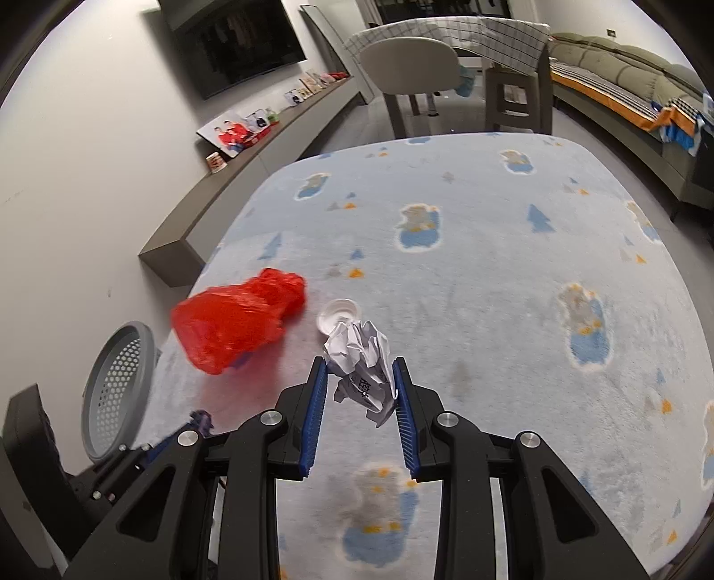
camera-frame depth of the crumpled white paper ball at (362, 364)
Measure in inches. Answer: Estimated at 4.0 in.
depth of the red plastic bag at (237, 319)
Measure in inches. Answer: Estimated at 7.3 in.
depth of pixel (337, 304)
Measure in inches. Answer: Estimated at 10.3 in.
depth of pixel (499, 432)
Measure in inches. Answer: Estimated at 6.3 in.
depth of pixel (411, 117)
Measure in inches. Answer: Estimated at 70.4 in.
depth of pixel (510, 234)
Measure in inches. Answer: Estimated at 10.2 in.
